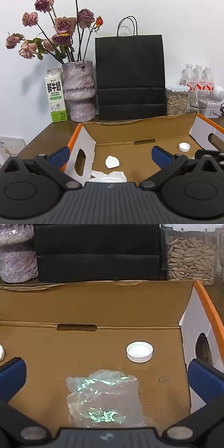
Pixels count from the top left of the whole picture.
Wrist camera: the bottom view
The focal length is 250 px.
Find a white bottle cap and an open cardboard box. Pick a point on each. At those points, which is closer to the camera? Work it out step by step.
White bottle cap: at (140, 351), depth: about 28.2 cm
Open cardboard box: at (87, 307), depth: about 34.1 cm
Depths: 28.2 < 34.1
Closer to the camera: white bottle cap
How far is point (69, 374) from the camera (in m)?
0.269
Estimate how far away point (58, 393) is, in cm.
24.4
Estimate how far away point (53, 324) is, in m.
0.362
